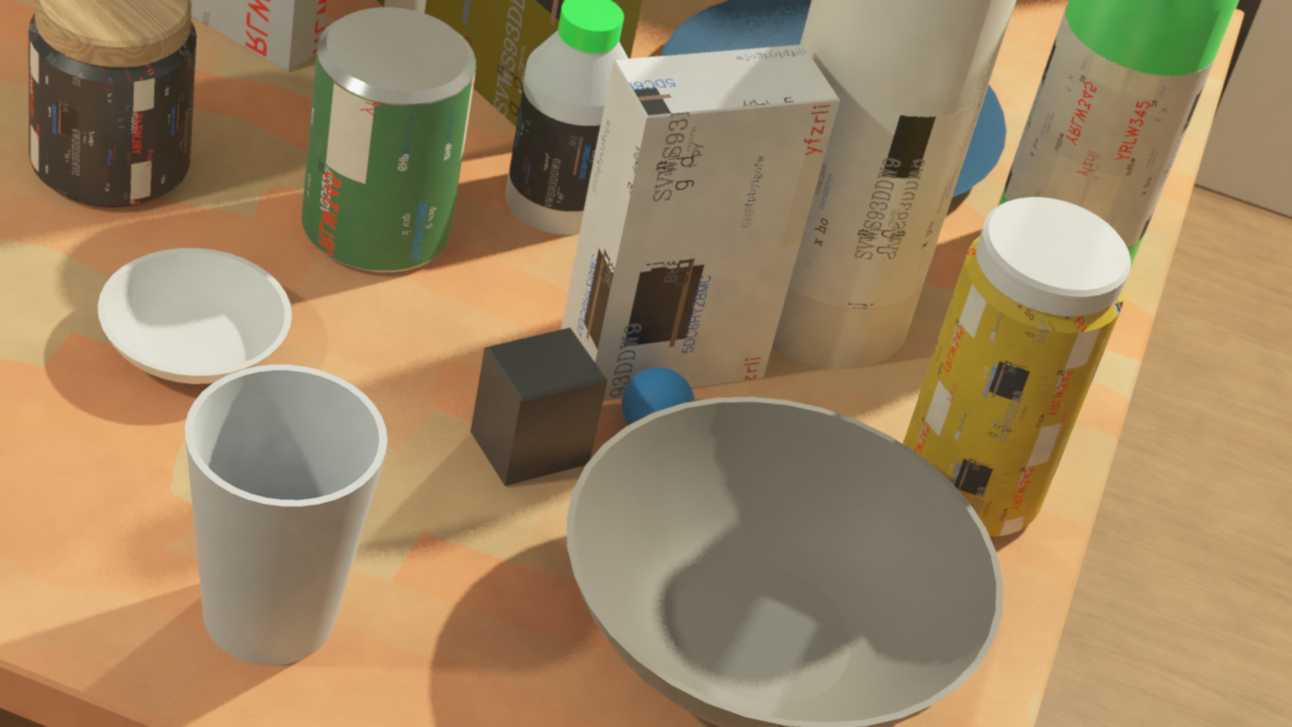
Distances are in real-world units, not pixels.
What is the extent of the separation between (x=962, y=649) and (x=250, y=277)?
376mm

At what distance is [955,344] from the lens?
104.0cm

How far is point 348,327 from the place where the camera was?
44.49 inches

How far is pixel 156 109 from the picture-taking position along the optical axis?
3.700 ft

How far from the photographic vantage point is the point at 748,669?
3.314 ft

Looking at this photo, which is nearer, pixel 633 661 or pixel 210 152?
pixel 633 661

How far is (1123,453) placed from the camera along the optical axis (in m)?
2.156

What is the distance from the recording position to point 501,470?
1.068 metres

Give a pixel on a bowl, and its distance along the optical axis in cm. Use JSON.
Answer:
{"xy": [783, 566], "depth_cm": 105.7}

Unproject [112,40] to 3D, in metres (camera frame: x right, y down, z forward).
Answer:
(-0.245, -0.148, 1.097)

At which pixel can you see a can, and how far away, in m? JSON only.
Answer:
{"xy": [386, 138], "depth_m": 1.102}

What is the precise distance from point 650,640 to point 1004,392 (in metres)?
0.187

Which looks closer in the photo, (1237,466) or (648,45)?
(648,45)

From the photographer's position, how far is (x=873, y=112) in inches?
41.91

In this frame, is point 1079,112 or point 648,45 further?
point 648,45

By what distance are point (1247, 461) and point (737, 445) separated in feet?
4.019

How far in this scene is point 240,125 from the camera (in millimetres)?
1228

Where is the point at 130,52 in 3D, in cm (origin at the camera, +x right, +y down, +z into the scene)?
(-23.7, -14.3, 110.1)

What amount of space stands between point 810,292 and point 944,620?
194 millimetres
